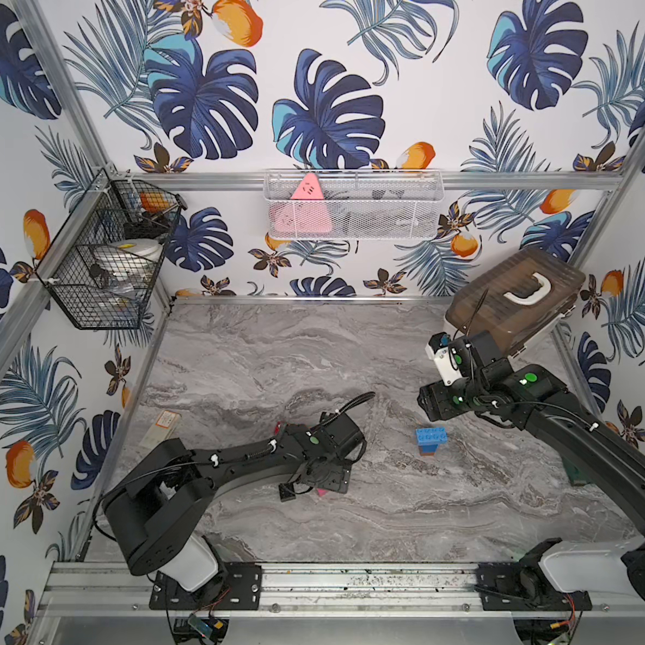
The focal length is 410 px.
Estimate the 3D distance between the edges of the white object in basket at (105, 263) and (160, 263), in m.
0.110
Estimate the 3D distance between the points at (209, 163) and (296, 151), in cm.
20.3
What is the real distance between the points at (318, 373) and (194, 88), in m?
0.688
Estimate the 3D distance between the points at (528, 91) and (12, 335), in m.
1.038
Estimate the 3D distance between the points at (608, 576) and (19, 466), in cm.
92.3
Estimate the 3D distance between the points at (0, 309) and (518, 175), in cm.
108.0
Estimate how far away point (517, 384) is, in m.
0.547
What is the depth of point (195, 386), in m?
1.052
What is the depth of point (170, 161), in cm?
93.7
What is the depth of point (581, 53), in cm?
77.0
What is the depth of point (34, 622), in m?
0.731
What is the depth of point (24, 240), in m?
0.715
